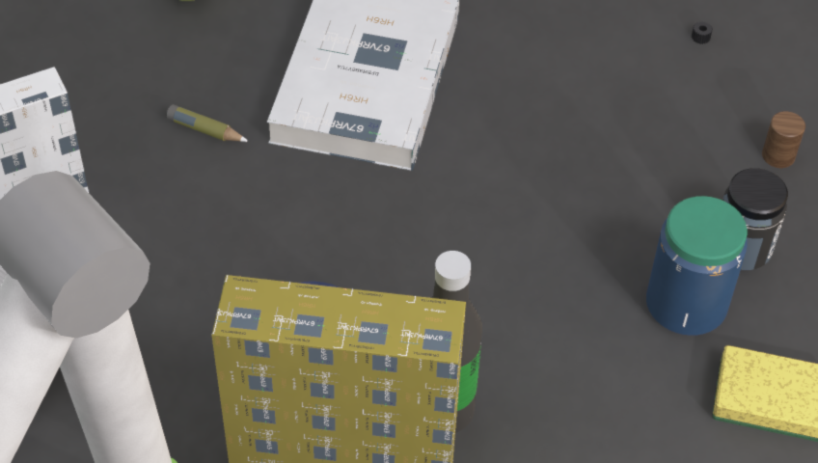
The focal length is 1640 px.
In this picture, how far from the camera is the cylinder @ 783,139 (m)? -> Around 1.73 m.
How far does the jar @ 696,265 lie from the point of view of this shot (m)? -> Around 1.54 m.
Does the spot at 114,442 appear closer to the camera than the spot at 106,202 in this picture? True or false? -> True.
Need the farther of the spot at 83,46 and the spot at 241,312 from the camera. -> The spot at 83,46.
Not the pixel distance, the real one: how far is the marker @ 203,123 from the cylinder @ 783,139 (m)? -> Around 0.62 m.
